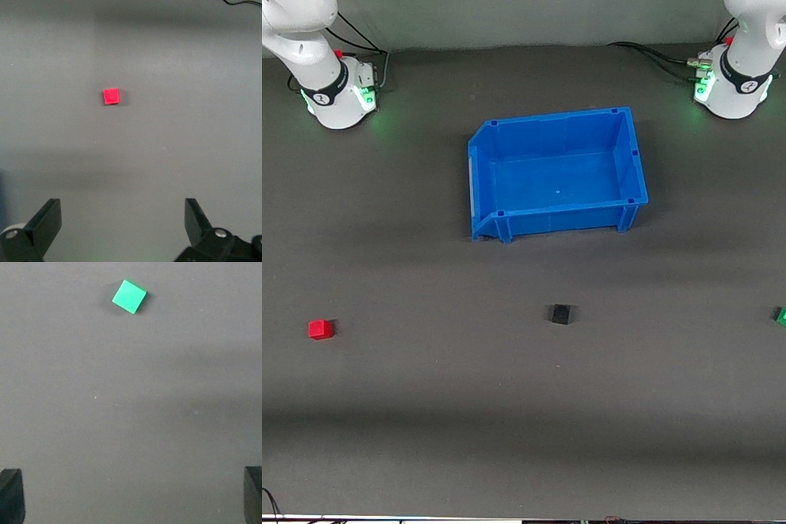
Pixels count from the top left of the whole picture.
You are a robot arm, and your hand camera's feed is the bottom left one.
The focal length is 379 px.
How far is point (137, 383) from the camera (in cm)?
58.5
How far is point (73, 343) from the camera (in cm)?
57.0
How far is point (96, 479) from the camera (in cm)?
62.0
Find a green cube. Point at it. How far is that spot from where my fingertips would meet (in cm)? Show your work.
Where the fingertips would meet: pixel (135, 492), depth ≈ 16.4 cm
Green cube: pixel (128, 296), depth ≈ 53.9 cm
Ahead = object depth - fingertip depth = 53.9 - 16.4 = 37.5 cm
Right of the fingertips ≈ -3.2 cm
Down from the fingertips ≈ -13.8 cm
Straight-line distance = sqrt(ahead^2 + right^2 + down^2) = sqrt(37.5^2 + (-3.2)^2 + (-13.8)^2) = 40.1 cm
